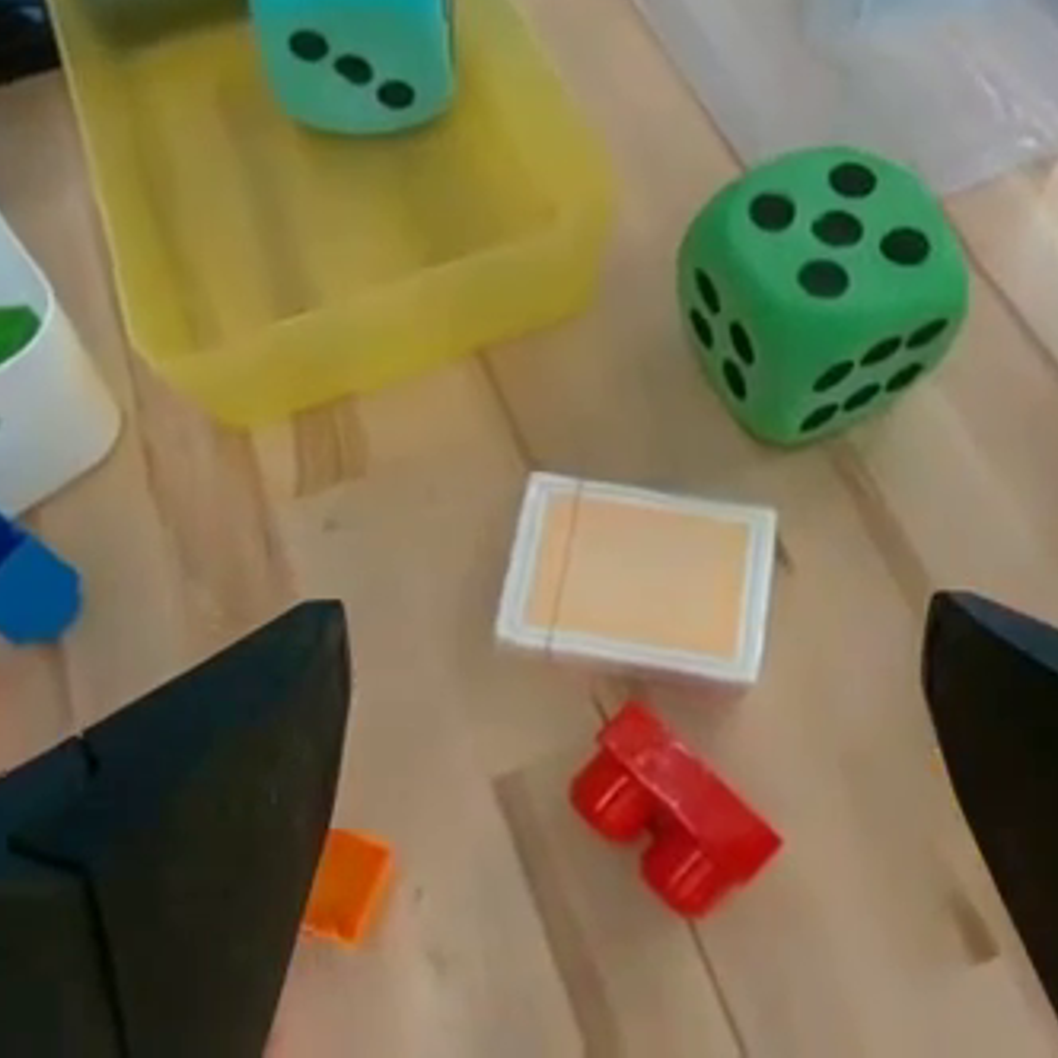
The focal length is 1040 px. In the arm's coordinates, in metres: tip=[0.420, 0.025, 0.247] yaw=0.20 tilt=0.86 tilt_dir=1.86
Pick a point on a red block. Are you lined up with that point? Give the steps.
Red block: pixel (670, 804)
Where the gripper would land if lowered vertically: (672, 906)
Offset right in the picture ≈ 0.000 m
Offset up in the picture ≈ 0.027 m
Picture right, in the arm's axes = (cos(yaw), sin(yaw)) = (cos(0.20), sin(0.20)) = (0.980, 0.199)
Picture up, in the arm's axes = (-sin(yaw), cos(yaw)) = (-0.199, 0.980)
Move = offset right × picture right + offset up × picture up = 0.000 × (0.980, 0.199) + 0.027 × (-0.199, 0.980) = (-0.005, 0.026) m
New position = tip + move = (0.420, 0.025) + (-0.005, 0.026) = (0.415, 0.051) m
Length of the move = √((-0.005)² + 0.026²) = 0.026 m
Lined up (within 0.02 m)? 0.026 ≥ 0.02, so no
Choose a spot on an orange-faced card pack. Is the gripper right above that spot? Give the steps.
Orange-faced card pack: pixel (635, 578)
Where the gripper would land if lowered vertically: (672, 906)
Offset right in the picture ≈ -0.008 m
Offset up in the picture ≈ 0.107 m
Picture right, in the arm's axes = (cos(yaw), sin(yaw)) = (cos(0.20), sin(0.20)) = (0.980, 0.199)
Picture up, in the arm's axes = (-sin(yaw), cos(yaw)) = (-0.199, 0.980)
Move = offset right × picture right + offset up × picture up = -0.008 × (0.980, 0.199) + 0.107 × (-0.199, 0.980) = (-0.029, 0.103) m
New position = tip + move = (0.420, 0.025) + (-0.029, 0.103) = (0.391, 0.128) m
Length of the move = √((-0.029)² + 0.103²) = 0.107 m
Lined up (within 0.02 m)? 0.107 ≥ 0.02, so no
